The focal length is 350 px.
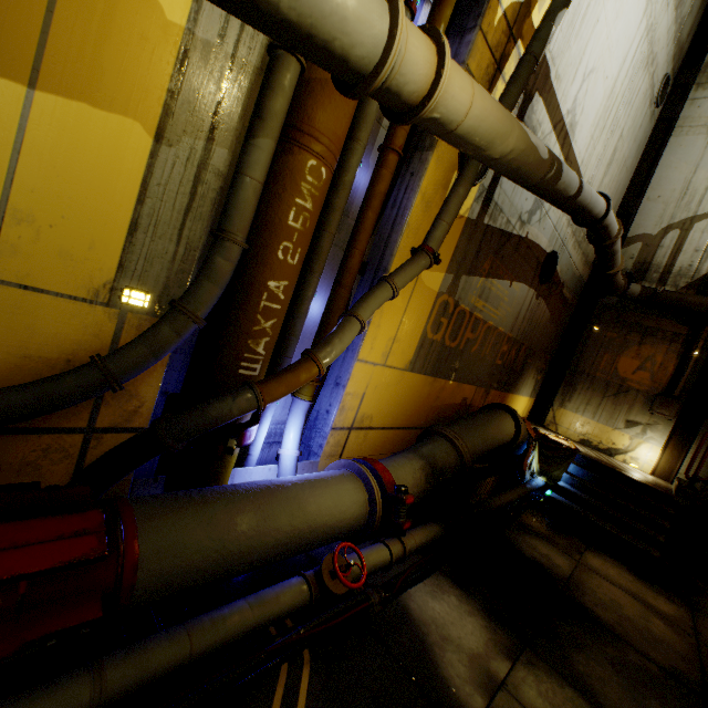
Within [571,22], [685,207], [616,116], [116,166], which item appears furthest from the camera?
[685,207]

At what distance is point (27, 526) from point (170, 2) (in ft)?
11.2

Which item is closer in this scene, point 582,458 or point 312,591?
point 312,591

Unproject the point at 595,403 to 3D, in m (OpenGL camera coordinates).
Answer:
(7.52, -1.53, -11.01)

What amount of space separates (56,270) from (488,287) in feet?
21.5

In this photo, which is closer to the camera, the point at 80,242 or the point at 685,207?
the point at 80,242

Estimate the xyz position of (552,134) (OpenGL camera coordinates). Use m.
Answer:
(3.75, 4.15, -6.68)

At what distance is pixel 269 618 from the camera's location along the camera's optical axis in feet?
8.64

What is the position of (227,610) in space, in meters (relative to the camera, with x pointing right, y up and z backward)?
(-0.89, -1.80, -2.49)

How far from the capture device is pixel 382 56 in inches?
89.6

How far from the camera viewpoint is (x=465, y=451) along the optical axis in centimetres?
543

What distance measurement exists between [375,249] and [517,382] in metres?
7.05

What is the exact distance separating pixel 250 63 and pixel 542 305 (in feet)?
29.1

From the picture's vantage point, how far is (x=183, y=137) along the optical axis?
8.87 feet

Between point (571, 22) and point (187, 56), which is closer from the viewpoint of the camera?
point (187, 56)

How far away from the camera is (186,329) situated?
2918 mm

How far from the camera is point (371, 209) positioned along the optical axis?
431 centimetres

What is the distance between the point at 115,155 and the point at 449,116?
2.58 m

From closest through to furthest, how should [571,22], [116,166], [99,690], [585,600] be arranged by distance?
1. [99,690]
2. [116,166]
3. [585,600]
4. [571,22]

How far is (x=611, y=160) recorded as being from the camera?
9.36 meters

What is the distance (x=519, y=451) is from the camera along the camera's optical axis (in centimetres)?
870

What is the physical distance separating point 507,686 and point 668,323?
11.1m

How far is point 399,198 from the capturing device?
4.86 meters
